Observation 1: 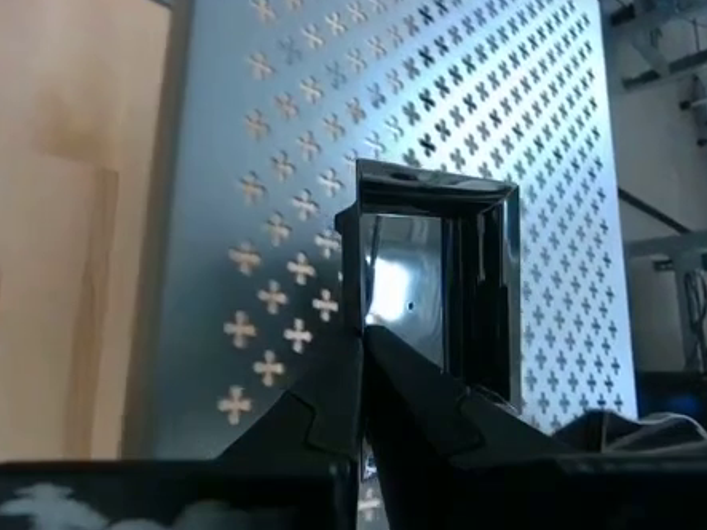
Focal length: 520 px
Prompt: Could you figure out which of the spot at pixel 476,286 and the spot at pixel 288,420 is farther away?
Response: the spot at pixel 476,286

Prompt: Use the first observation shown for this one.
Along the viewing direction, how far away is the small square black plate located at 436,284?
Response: 5.4 in

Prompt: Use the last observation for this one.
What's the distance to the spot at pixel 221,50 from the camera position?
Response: 4.7 in

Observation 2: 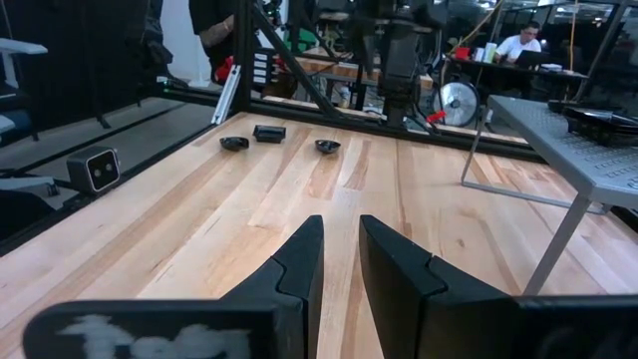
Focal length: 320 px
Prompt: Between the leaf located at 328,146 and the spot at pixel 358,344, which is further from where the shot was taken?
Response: the leaf located at 328,146

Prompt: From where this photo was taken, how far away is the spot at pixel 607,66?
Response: 118.5 in

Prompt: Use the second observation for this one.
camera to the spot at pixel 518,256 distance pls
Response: 15.4 in

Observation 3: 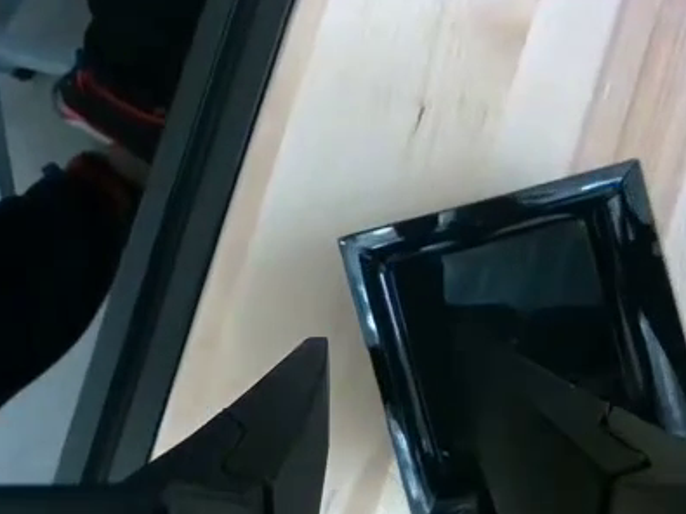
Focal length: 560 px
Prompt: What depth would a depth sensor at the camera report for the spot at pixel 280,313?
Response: 5.0 in

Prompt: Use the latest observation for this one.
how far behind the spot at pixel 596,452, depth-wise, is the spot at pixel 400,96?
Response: 2.6 in

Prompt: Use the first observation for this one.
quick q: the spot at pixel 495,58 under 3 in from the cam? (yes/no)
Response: no

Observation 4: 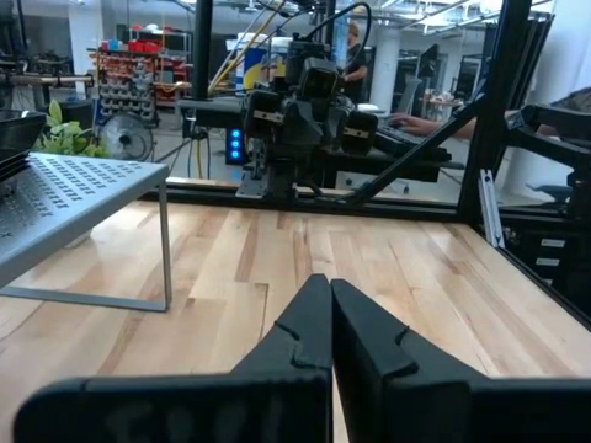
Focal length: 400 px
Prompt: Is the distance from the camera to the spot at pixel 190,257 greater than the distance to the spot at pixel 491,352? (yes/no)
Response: yes

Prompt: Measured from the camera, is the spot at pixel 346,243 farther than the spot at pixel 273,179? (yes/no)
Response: no

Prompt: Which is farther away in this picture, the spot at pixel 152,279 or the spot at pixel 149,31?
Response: the spot at pixel 149,31

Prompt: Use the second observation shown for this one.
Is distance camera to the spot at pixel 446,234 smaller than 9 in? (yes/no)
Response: no

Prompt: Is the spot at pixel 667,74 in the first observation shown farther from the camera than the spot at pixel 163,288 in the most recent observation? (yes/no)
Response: yes

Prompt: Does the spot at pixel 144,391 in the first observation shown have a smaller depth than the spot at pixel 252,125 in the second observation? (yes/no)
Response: yes

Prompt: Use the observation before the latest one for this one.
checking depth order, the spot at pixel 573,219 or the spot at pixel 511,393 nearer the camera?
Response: the spot at pixel 511,393

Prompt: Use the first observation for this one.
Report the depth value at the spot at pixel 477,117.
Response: 7.5 in

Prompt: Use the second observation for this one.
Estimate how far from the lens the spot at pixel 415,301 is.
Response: 2.5 in

